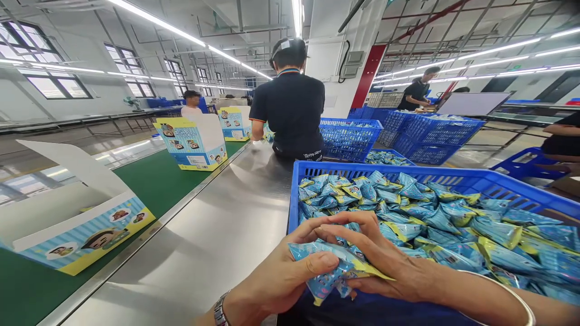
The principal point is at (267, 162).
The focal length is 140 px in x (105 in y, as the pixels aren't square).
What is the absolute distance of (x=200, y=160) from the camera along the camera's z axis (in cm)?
75.1

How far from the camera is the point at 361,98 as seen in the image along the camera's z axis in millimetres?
2069

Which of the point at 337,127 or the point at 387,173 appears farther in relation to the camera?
the point at 337,127

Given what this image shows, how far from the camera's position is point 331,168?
0.566 metres

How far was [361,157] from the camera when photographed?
1232 millimetres

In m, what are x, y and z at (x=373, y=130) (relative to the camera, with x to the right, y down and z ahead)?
(0.798, -0.325, 1.070)

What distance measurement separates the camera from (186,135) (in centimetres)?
66.8

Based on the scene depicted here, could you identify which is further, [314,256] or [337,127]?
[337,127]

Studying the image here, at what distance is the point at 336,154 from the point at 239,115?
95.3 cm

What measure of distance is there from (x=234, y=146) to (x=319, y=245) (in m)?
1.225

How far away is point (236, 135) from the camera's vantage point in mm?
1228

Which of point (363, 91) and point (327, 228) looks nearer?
point (327, 228)

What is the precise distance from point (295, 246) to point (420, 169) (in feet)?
2.035

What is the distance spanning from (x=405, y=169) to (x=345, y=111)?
205.2 cm

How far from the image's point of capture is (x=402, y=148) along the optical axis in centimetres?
220.5

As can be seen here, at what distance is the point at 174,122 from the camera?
629mm

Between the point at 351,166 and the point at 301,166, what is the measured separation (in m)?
0.187

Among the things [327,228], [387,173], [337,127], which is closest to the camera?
[327,228]

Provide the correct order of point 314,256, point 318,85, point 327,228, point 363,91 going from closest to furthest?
point 314,256, point 327,228, point 318,85, point 363,91

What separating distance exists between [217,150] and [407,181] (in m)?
0.869

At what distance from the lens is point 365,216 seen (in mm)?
193

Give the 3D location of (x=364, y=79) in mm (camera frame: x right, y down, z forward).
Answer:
(1238, -1422, 1810)

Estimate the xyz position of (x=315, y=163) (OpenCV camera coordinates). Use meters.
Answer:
(0.187, 0.001, 0.565)
